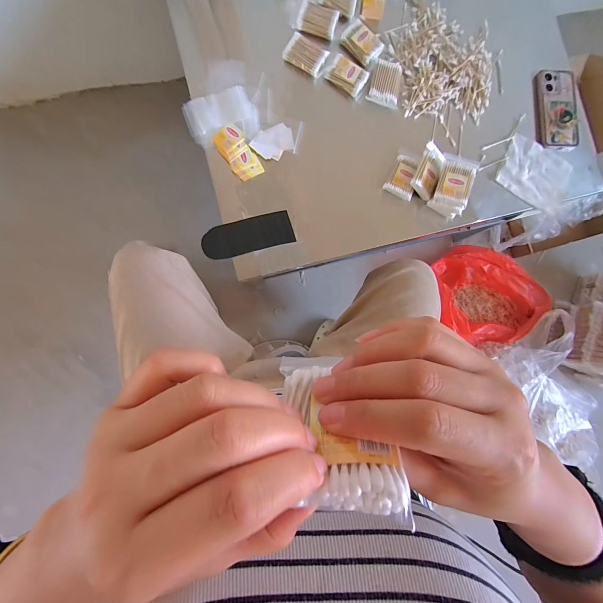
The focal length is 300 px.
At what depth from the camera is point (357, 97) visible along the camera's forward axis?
0.576 meters

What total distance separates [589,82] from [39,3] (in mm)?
1621

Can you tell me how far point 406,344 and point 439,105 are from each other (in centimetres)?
63.6

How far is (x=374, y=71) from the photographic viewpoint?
58.0 centimetres

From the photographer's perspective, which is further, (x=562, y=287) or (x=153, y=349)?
(x=562, y=287)

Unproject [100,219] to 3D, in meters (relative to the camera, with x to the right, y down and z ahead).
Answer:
(-0.692, -0.281, 1.043)

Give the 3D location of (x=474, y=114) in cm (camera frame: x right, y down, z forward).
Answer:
(34.4, -37.3, 60.3)

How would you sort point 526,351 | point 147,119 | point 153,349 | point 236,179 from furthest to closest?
point 147,119, point 526,351, point 236,179, point 153,349

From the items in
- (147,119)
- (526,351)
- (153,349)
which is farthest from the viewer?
(147,119)

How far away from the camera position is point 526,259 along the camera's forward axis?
118.8 centimetres

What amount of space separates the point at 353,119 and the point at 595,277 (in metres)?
1.050

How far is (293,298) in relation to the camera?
101.3 centimetres

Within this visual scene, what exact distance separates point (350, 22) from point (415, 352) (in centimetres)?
70.7

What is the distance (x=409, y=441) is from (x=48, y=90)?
53.61 inches

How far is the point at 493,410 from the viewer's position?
13.2 cm

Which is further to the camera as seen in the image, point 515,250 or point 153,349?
point 515,250

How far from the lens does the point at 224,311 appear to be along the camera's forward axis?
96.0cm

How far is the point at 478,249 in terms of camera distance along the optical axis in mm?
1004

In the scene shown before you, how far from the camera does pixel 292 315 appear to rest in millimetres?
1012

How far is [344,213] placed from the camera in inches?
23.72

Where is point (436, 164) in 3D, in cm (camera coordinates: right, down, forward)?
(25.1, -25.4, 56.3)

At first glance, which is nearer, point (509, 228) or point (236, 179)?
point (236, 179)

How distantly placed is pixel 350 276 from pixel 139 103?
909mm
